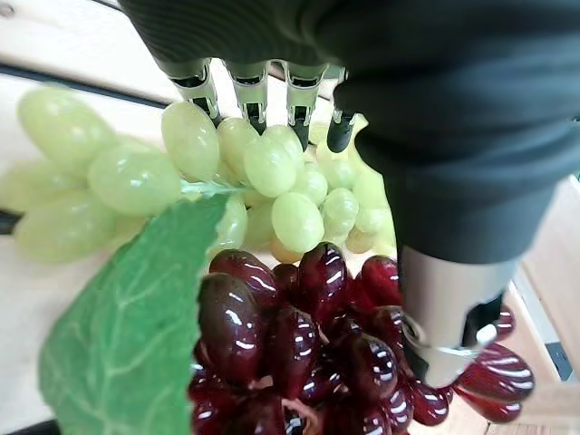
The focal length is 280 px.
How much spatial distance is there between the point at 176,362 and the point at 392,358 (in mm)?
66

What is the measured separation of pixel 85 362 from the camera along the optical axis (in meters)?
0.078

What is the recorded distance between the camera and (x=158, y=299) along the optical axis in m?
0.083

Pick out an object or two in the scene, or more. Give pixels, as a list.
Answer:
- green grapes (273, 167)
- green leaf (128, 336)
- red grapes (299, 344)

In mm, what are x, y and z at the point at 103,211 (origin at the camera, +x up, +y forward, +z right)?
(8, 98, -66)

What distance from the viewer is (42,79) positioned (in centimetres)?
13.1

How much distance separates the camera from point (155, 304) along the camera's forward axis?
0.271 ft

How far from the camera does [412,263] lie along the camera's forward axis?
0.238ft

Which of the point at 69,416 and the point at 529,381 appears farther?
the point at 529,381

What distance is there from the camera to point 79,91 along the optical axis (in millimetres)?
143

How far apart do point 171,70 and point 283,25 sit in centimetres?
5.6

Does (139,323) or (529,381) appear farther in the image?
(529,381)

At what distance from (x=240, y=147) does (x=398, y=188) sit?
0.076m

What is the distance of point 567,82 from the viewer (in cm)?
4.4

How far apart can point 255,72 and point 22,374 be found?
0.137 meters

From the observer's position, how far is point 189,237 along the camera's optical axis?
0.319ft

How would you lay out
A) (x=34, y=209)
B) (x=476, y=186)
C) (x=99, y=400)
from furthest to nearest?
(x=34, y=209) > (x=99, y=400) > (x=476, y=186)

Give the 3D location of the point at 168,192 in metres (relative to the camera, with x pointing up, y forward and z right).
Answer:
(0.015, 0.101, -0.045)
